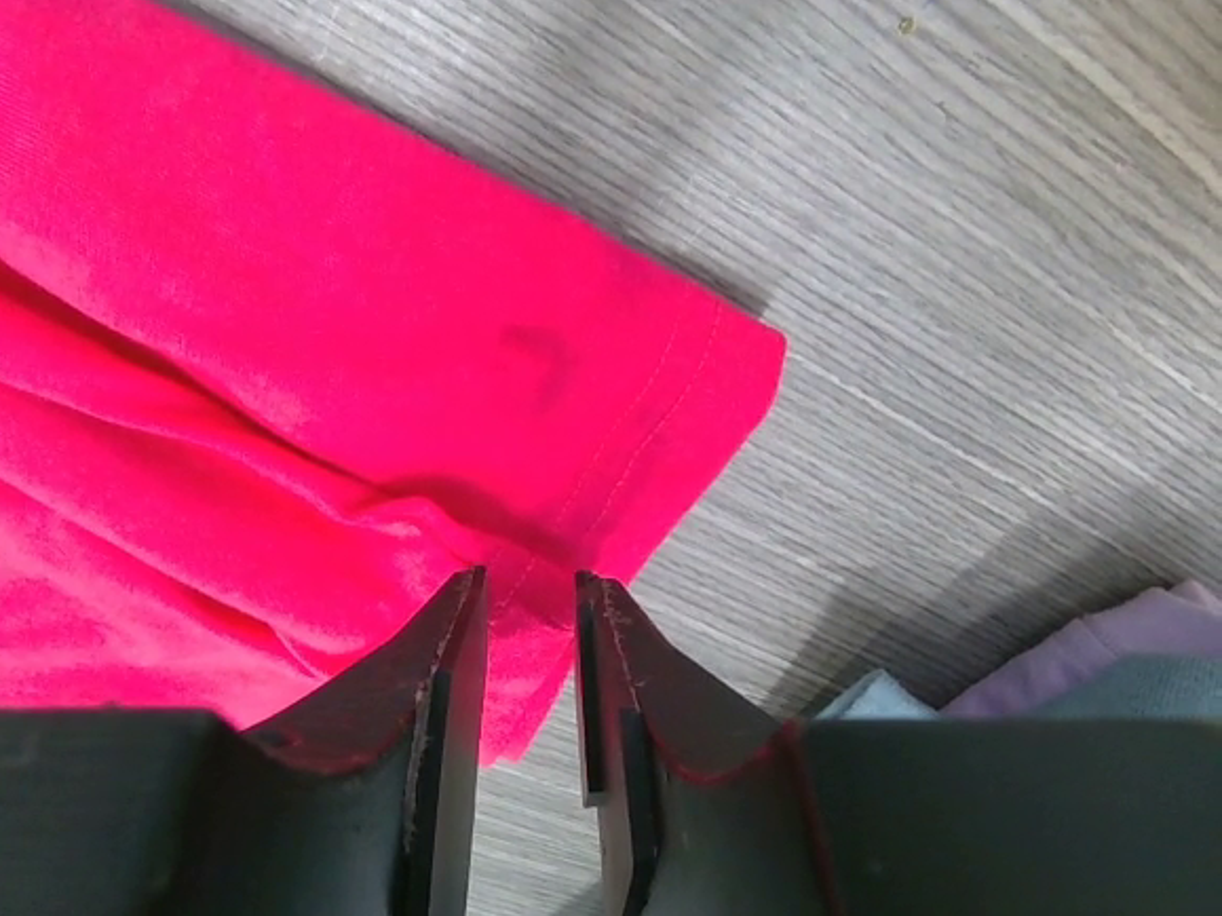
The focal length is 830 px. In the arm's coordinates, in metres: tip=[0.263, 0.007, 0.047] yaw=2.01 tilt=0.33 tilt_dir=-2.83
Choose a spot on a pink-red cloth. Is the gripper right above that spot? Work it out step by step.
Pink-red cloth: at (235, 366)
Where the gripper would land: (532, 541)
Gap right in the image ≈ -0.052 m
Gap up in the image ≈ 0.038 m
Image right, in the arm's axes = (cos(yaw), sin(yaw)) = (cos(2.01), sin(2.01)) = (-0.425, 0.905)
Image up, in the arm's axes = (-sin(yaw), cos(yaw)) = (-0.905, -0.425)
Move = gap right * image right + gap up * image up = -0.052 * (-0.425, 0.905) + 0.038 * (-0.905, -0.425) = (-0.012, -0.063) m
Goal = tip + move = (0.263, 0.007) + (-0.012, -0.063) = (0.251, -0.056) m
Length of the move = sqrt((-0.012)^2 + (-0.063)^2) = 0.064 m
Lined up (within 0.02 m)? 0.064 >= 0.02, so no
